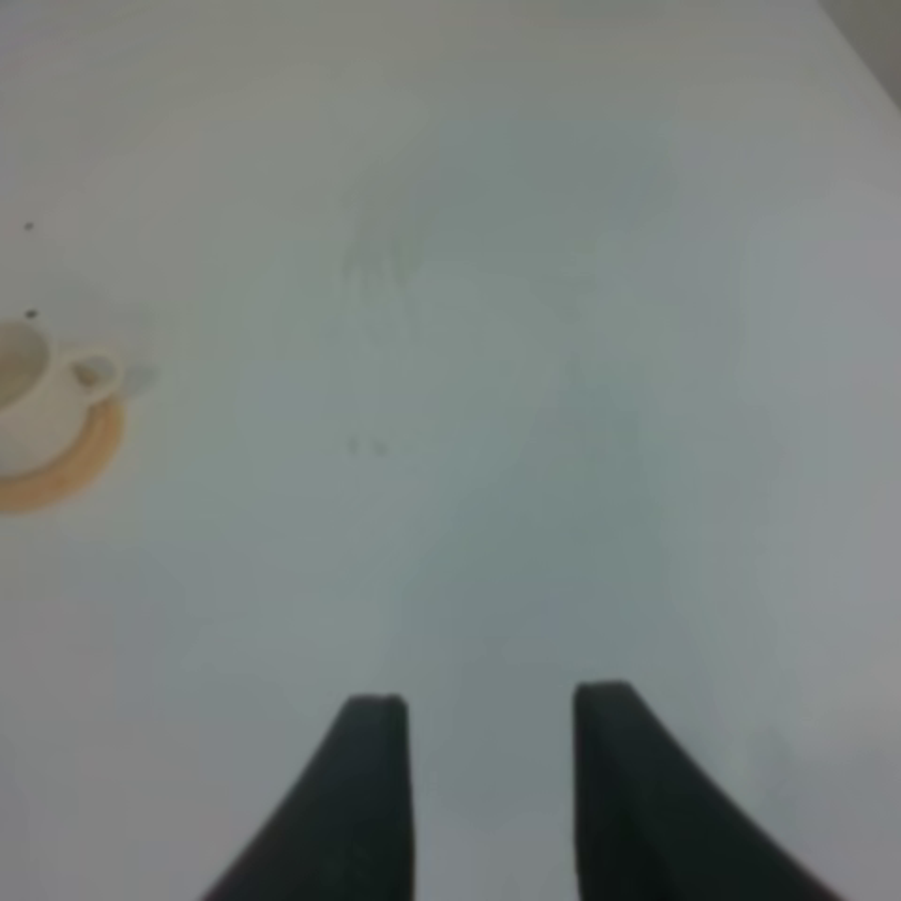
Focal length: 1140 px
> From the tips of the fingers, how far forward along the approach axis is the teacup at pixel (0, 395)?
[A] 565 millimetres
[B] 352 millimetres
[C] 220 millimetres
B
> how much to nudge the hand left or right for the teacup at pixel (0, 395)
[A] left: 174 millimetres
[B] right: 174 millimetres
A
